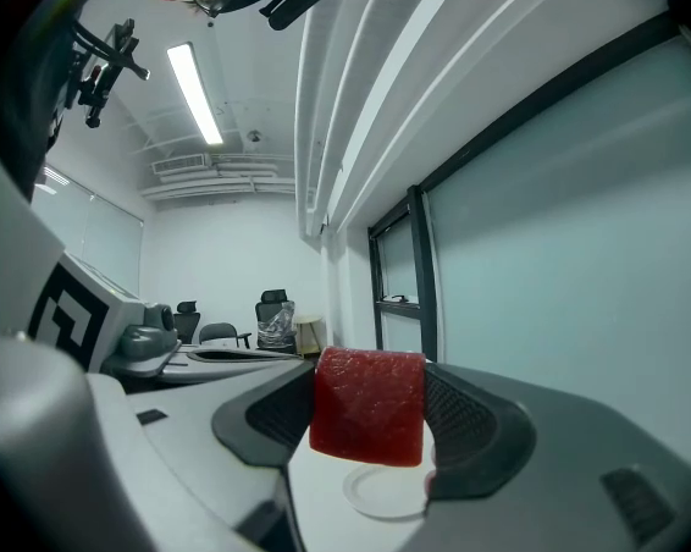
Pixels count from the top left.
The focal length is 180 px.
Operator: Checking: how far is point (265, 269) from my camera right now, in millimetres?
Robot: Close to 2884 millimetres.
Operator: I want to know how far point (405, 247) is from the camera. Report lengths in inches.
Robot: Looks like 60.9 inches.
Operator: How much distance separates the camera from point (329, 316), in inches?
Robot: Its depth is about 103.0 inches.
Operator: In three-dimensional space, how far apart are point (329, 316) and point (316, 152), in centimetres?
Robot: About 256.7 centimetres, straight-line.
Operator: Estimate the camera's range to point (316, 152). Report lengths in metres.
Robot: Roughly 2.644 metres.
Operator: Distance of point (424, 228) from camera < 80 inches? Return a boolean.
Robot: true
